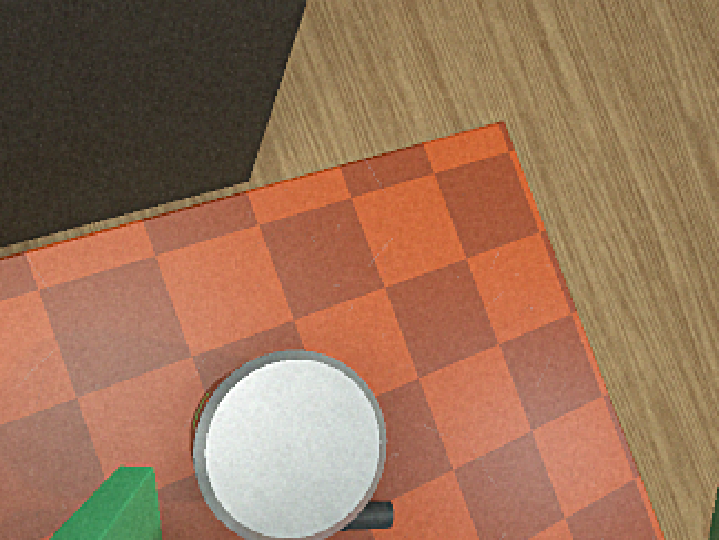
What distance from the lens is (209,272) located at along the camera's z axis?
367 mm

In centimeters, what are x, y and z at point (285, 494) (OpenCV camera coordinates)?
(-2.7, 8.4, 25.0)

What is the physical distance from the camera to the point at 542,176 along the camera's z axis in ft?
4.990

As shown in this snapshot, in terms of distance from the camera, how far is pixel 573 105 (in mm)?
1580

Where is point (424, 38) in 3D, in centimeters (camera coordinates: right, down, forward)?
(15.1, -52.3, 150.5)

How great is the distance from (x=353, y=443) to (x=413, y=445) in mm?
127

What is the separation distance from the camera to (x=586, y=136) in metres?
1.574

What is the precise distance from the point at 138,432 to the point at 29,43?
17.90 inches

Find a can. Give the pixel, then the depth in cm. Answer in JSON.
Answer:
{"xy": [287, 447], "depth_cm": 25.3}

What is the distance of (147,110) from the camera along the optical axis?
863 millimetres

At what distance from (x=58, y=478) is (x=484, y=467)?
0.225m

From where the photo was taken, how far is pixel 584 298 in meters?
1.492

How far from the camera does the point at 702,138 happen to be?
1.668 meters

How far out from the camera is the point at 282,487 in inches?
9.85
